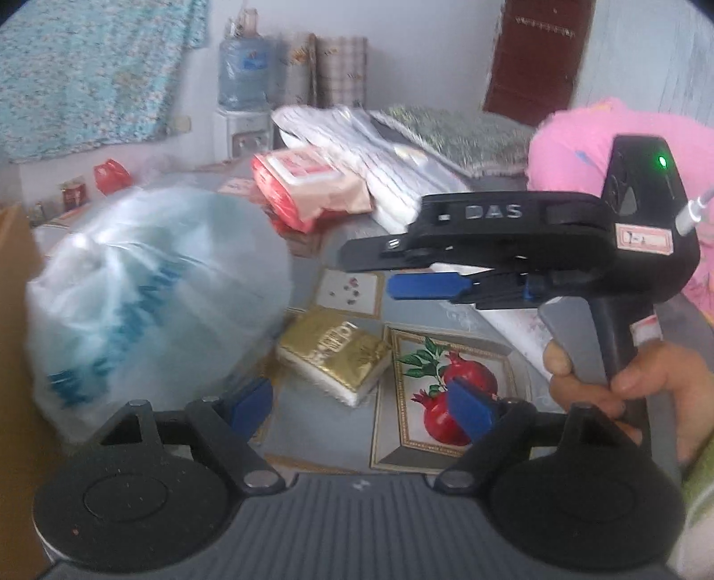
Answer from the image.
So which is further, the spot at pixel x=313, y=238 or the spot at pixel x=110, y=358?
spot at pixel x=313, y=238
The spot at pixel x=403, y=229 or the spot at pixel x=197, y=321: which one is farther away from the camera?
spot at pixel x=403, y=229
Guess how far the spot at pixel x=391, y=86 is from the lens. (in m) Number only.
1.832
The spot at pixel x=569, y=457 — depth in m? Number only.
0.062
